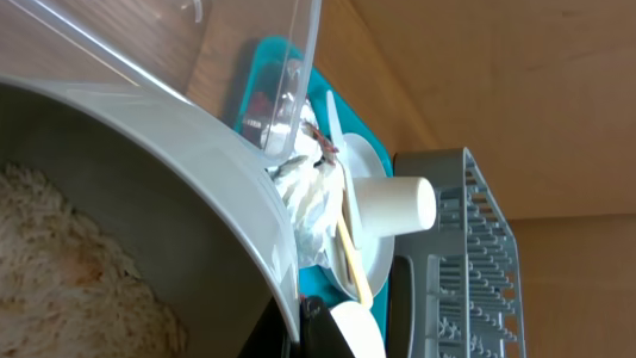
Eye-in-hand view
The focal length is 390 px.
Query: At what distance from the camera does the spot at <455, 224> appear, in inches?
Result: 20.9 inches.
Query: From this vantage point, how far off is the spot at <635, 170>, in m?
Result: Maybe 0.848 metres.
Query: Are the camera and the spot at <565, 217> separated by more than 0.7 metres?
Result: yes
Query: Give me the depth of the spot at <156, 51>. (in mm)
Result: The camera is 260 millimetres from the spot at <156, 51>.
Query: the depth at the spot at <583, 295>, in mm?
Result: That's 1042 millimetres.
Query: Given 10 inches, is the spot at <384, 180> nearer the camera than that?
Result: no
